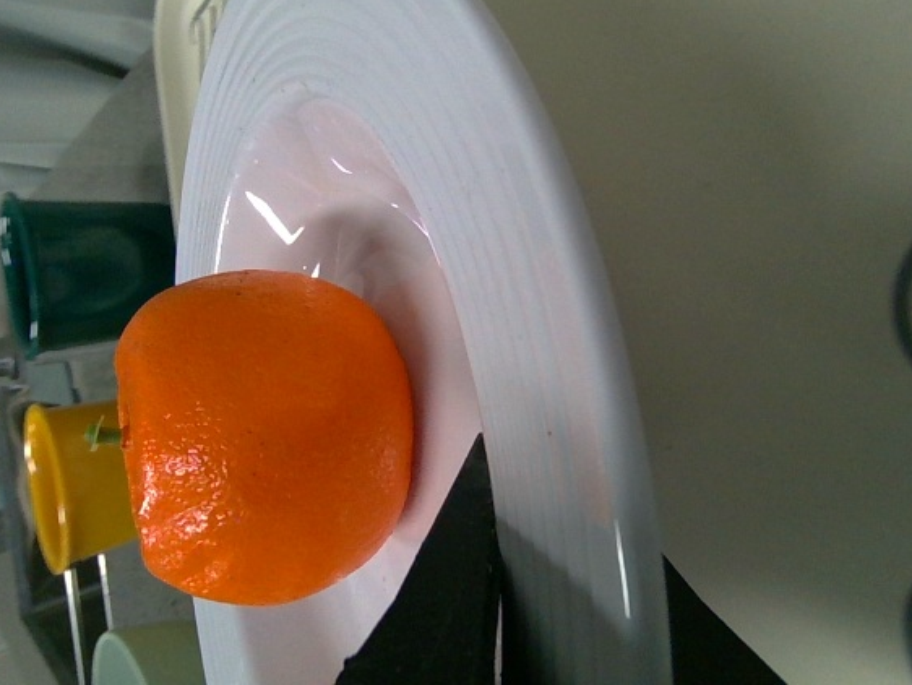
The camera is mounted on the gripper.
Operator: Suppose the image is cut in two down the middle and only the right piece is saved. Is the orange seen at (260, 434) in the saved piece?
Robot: no
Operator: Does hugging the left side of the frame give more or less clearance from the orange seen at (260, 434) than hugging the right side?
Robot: less
